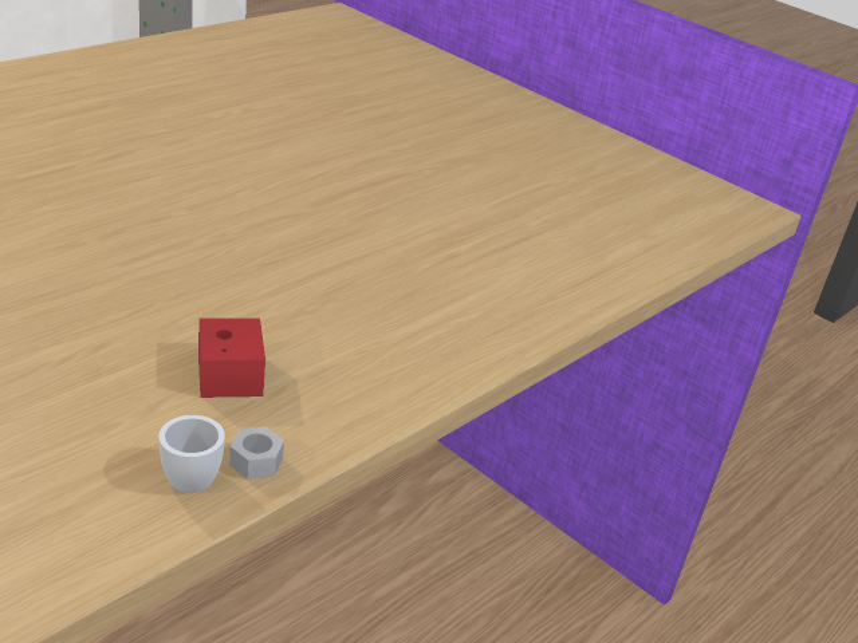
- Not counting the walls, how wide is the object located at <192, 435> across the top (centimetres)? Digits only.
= 4.1
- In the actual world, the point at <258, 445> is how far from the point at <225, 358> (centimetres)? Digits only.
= 8.7
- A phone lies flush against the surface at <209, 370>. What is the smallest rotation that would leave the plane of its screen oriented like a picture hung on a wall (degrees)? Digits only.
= 0
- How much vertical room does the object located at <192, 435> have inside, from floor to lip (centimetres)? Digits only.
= 3.6
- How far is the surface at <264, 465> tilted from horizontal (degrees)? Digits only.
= 88
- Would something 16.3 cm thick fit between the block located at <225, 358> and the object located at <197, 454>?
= no
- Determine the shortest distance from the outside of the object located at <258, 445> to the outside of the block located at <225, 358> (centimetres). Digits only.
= 6.6
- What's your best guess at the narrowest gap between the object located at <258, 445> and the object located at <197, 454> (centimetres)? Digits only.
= 1.0
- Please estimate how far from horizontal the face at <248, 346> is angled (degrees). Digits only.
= 0
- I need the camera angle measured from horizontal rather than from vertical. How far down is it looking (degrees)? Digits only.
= 33
